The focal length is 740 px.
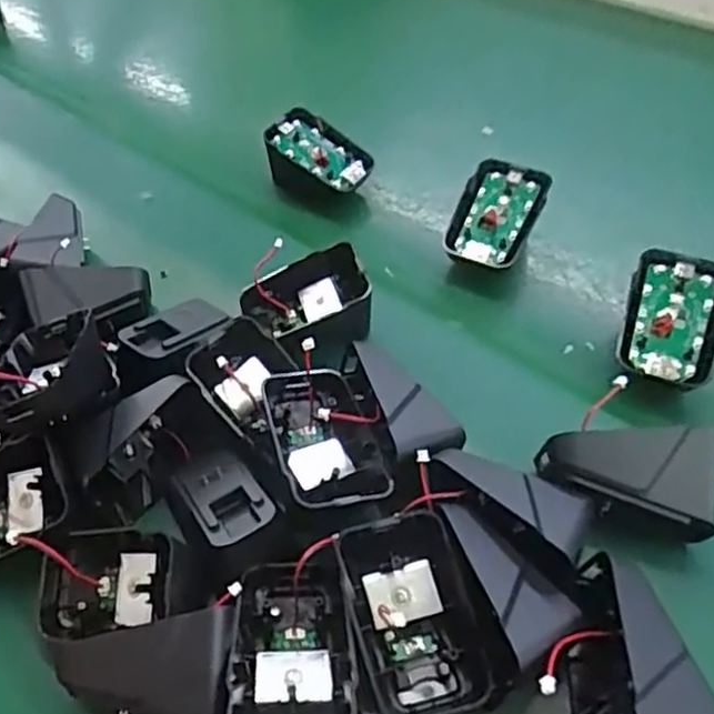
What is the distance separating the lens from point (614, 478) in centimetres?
31.3

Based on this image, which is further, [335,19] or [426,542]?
[335,19]

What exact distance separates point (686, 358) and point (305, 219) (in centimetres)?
24.3

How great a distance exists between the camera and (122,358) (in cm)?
35.5

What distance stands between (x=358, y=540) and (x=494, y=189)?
0.245 m

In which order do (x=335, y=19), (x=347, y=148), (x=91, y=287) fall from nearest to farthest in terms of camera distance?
(x=91, y=287) < (x=347, y=148) < (x=335, y=19)

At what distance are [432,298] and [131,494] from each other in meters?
0.207

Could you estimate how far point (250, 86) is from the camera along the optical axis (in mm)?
1244

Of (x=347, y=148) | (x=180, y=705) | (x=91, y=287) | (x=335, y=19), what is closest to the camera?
(x=180, y=705)

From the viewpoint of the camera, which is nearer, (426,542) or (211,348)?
(426,542)

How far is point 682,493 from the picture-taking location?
31.0 centimetres

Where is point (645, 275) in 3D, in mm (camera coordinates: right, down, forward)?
(145, -42, 396)

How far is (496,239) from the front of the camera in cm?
43.2

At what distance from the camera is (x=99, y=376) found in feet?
1.082

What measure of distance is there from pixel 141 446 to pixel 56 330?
7.0 cm

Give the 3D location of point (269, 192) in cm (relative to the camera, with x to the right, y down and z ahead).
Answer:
(-6.2, -11.5, 50.4)

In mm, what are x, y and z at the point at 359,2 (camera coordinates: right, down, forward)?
(2, -455, 927)

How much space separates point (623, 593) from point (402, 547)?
0.255ft

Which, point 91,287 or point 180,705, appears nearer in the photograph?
point 180,705

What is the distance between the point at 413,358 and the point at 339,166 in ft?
0.512

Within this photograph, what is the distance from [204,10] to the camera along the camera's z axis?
42.62 inches

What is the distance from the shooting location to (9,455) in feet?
1.048

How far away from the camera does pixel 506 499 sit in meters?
0.303
